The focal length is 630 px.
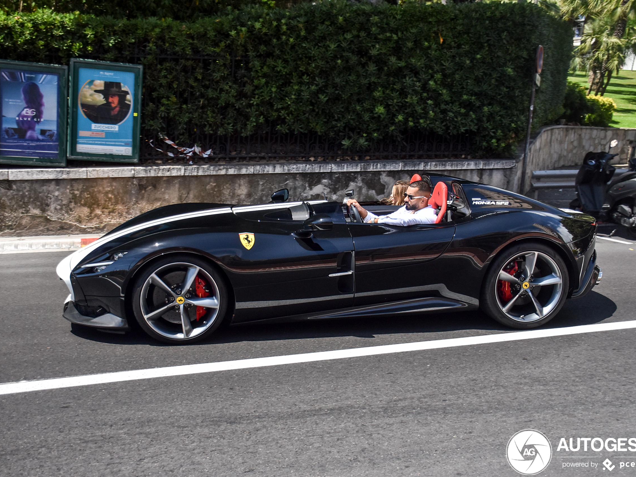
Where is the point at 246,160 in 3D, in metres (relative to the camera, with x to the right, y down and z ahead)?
(-1.10, -1.21, 9.71)

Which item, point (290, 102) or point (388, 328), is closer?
point (388, 328)

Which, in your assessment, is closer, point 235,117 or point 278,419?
point 278,419

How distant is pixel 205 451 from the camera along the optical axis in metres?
3.12

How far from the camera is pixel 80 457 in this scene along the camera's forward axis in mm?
3042

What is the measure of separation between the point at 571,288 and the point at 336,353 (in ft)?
6.92

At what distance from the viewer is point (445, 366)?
4.21m

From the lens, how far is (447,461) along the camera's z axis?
3068 millimetres

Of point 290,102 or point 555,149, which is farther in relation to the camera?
point 555,149

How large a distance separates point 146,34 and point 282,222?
17.9 ft

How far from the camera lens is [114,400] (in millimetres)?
3647

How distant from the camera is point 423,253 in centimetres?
475

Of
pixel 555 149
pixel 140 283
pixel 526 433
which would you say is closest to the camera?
pixel 526 433

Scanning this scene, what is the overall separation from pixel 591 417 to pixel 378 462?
132 cm

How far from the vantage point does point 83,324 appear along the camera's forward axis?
14.4 ft

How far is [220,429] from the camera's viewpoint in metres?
3.33

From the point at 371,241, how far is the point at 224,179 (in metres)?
5.07

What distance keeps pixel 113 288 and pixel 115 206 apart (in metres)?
4.85

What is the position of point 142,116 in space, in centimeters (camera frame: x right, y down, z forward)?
(-255, -178, 914)

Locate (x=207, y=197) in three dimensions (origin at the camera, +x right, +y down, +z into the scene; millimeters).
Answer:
(-1634, -606, 9313)

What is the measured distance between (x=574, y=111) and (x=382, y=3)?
27.4ft

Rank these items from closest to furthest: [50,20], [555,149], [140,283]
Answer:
[140,283]
[50,20]
[555,149]

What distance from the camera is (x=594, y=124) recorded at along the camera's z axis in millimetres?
16450
